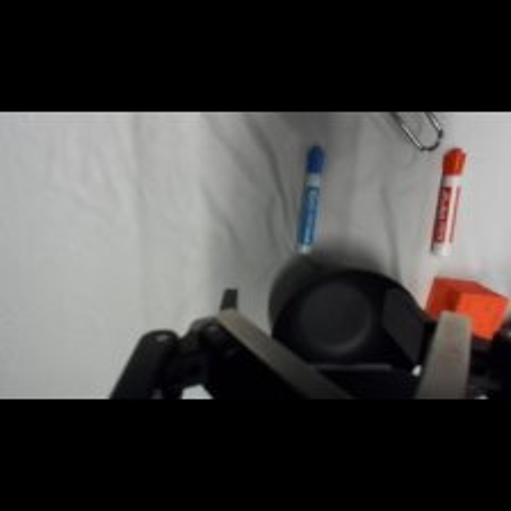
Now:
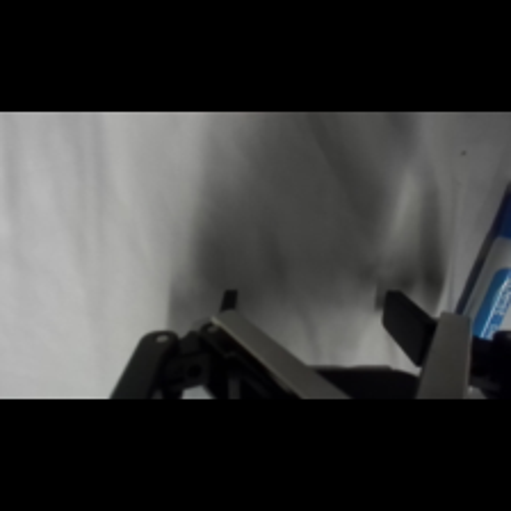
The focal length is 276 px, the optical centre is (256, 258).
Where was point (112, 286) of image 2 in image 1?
[135, 217]
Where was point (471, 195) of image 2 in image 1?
[292, 156]
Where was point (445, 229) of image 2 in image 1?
[284, 173]
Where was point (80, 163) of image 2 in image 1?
[116, 159]
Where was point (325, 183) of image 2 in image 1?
[225, 157]
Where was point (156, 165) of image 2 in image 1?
[149, 157]
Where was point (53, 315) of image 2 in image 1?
[108, 234]
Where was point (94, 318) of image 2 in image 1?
[127, 234]
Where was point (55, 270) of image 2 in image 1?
[108, 211]
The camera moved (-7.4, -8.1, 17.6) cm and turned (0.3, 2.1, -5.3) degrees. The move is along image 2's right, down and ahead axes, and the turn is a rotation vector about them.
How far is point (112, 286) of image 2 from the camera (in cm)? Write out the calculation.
In image 1: (135, 217)
Lens distortion: small
Corrected for the turn = (135, 217) rotated by (-0.3, -2.1, 5.3) degrees = (127, 206)
Shift in y = 206 − 286 = -80 px
Pixels from centre = 206 − 258 = -52 px
Depth = (focal length × move down − pixels from centre × move ahead) ÷ shift = (276 × (-8.1) − (-52) × 17.6) ÷ (-80) = (-2235.6 − (-915.2)) ÷ (-80) = -1320.4 ÷ (-80) = 16.5 cm
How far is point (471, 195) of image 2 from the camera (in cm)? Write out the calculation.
In image 1: (292, 156)
Lens distortion: small
Corrected for the turn = (292, 156) rotated by (-0.3, -2.1, 5.3) degrees = (291, 161)
Shift in x = 291 − 471 = -180 px
Pixels from centre = 291 − 256 = 35 px
Depth = (focal length × move right − pixels from centre × move ahead) ÷ shift = (276 × (-7.4) − 35 × 17.6) ÷ (-180) = (-2042.4 − 616) ÷ (-180) = -2658.4 ÷ (-180) = 14.8 cm
